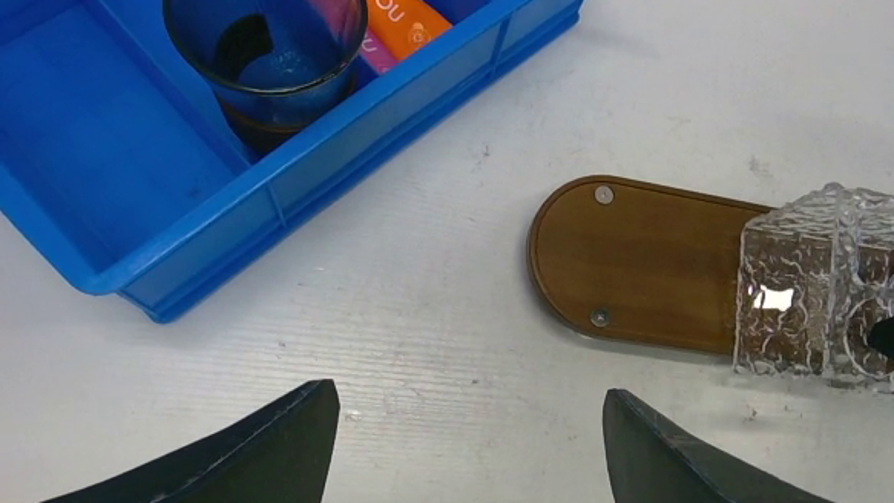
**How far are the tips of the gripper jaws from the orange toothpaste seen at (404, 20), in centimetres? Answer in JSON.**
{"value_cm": 30.1}

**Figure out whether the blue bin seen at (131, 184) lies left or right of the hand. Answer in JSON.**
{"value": "left"}

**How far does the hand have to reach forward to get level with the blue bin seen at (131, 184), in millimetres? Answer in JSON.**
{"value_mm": 189}

